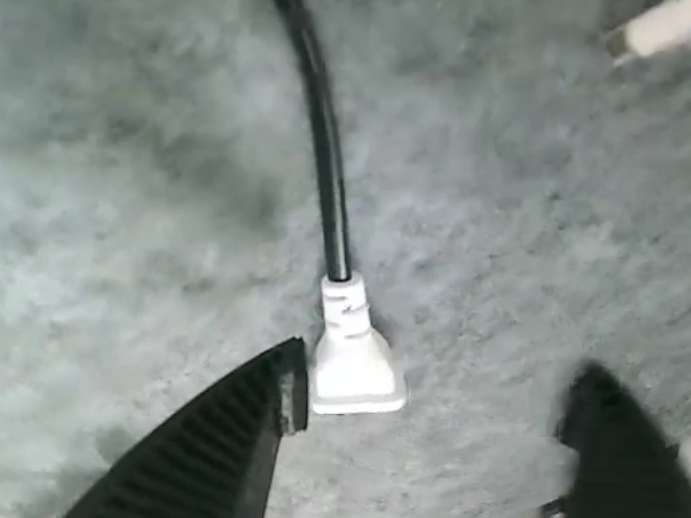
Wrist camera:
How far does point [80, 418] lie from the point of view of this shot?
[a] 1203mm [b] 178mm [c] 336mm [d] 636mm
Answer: b
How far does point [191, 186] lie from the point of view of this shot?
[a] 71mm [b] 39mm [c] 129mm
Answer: c
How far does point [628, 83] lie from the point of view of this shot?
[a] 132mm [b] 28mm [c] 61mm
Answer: a
